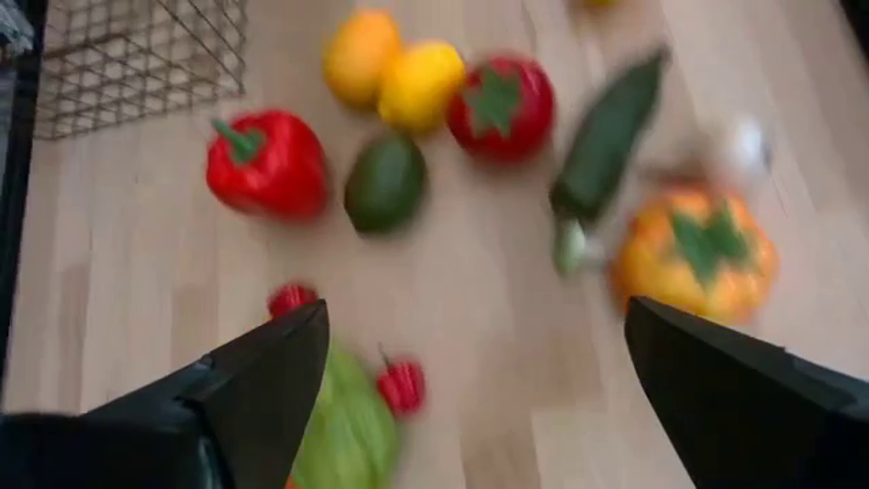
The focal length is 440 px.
[request] Move the orange tomato at <698, 257>, not the camera: which way, horizontally, gets it centred in the image? Format: JSON
[reply] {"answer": "left"}
[request] Should the gripper go up or down in the frame to approach the red tomato at <503, 107>? Format: JSON
[reply] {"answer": "up"}
[request] Is the orange tomato at <698, 257> on the right-hand or left-hand side of the red tomato at <503, 107> in this picture? Format: JSON
[reply] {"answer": "right"}
[request] To reach the orange tomato at <698, 257>, which vertical direction in the picture must the red tomato at <503, 107> travel? Format: JSON
[reply] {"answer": "down"}
[request] Would the gripper fingertips overshoot the orange tomato at <698, 257> given a forward move of 6 centimeters? Format: JSON
[reply] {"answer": false}
